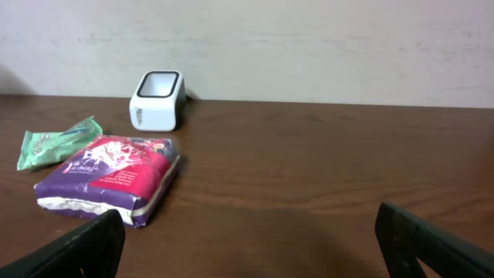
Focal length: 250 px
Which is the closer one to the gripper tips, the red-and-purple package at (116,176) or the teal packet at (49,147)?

The red-and-purple package

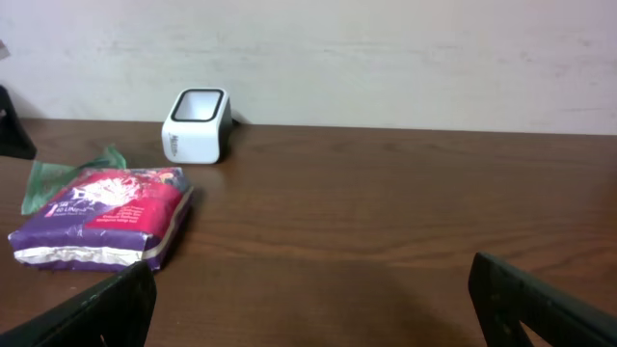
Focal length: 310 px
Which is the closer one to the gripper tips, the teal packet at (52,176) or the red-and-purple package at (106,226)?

The red-and-purple package

